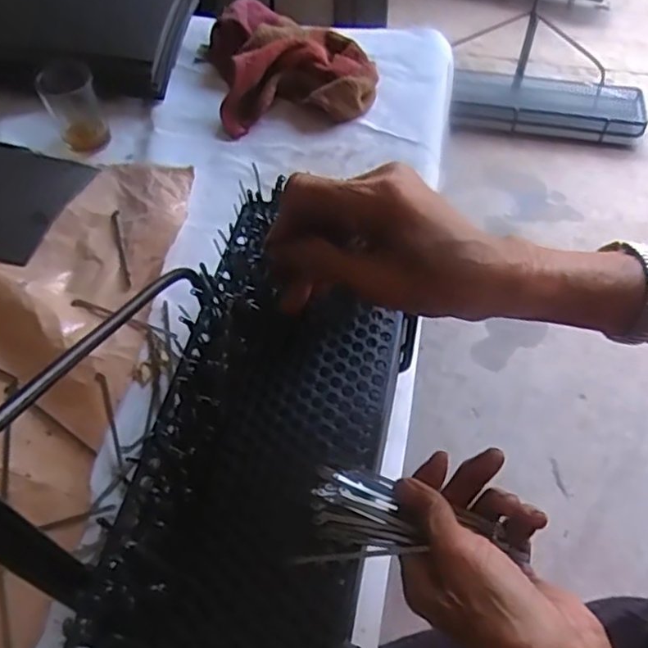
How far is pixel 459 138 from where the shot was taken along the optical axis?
159.5cm

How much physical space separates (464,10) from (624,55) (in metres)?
0.65

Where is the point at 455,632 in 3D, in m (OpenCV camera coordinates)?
(0.062, 0.144, 0.294)

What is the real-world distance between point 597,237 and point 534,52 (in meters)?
0.80

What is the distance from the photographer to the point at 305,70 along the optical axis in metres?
0.72

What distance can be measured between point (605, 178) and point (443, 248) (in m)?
1.51

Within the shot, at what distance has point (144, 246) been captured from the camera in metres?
0.59

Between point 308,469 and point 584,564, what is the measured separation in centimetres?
86.3

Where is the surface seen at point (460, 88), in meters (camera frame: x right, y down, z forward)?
(0.358, -0.616, 1.661)

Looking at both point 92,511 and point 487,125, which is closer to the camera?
point 92,511

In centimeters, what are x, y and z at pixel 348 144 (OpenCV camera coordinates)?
(2.7, -19.8, 70.5)

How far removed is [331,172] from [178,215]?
6.88 inches

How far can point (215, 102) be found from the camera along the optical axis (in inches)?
28.80

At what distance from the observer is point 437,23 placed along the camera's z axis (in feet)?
8.22

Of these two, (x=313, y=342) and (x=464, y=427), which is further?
(x=464, y=427)

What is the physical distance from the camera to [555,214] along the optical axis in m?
1.54

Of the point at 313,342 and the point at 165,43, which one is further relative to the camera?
the point at 165,43

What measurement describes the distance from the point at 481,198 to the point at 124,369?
120.0 cm

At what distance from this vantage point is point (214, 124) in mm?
716

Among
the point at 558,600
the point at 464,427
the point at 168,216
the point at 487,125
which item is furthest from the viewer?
the point at 487,125

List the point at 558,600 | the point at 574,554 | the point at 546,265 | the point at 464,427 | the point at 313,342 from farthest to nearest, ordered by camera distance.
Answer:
the point at 464,427, the point at 574,554, the point at 313,342, the point at 546,265, the point at 558,600

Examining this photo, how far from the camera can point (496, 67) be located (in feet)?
6.75

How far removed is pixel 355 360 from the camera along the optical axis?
0.43 metres
